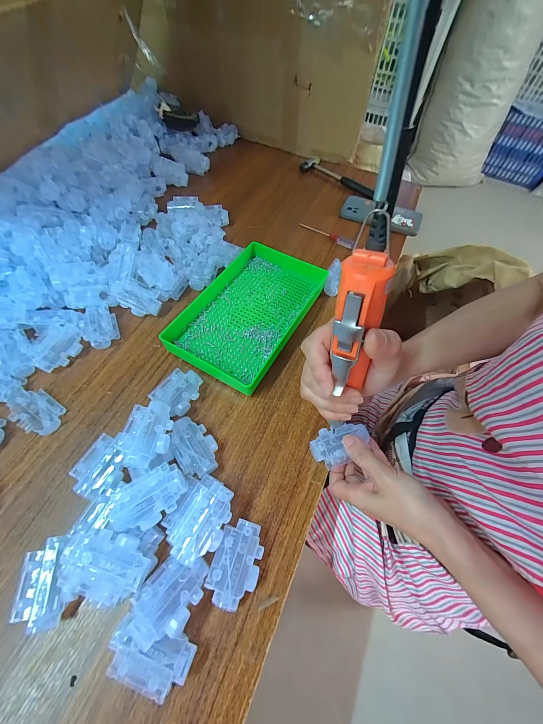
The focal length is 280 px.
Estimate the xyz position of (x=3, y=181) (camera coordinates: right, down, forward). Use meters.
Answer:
(-0.432, -0.290, 0.446)

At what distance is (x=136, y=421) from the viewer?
300 millimetres

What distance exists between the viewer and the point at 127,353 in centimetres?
40.2

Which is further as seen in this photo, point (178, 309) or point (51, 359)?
point (178, 309)

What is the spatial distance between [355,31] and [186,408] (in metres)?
0.76

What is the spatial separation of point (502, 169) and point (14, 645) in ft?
8.86

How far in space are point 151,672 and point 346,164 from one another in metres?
0.92

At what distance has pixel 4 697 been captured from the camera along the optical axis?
0.23 m

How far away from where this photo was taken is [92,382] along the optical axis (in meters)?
0.38

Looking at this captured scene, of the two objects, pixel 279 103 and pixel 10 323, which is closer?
pixel 10 323

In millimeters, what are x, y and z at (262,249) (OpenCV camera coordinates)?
(-15, -195, 481)

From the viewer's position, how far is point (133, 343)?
411mm

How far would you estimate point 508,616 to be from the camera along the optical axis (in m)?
0.21

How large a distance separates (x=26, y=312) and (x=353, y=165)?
75.2 cm

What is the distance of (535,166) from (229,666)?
102.56 inches

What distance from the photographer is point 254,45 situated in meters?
0.55

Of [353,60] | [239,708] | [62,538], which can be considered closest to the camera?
[239,708]

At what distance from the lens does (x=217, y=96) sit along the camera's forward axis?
69.0cm

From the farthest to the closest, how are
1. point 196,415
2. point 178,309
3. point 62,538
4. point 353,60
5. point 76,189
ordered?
point 353,60 > point 76,189 > point 178,309 > point 196,415 > point 62,538

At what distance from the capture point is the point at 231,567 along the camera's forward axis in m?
0.26

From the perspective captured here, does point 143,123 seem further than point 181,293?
Yes

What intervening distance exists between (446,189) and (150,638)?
239.4 centimetres

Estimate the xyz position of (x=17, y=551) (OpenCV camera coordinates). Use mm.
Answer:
(-254, 189, 276)
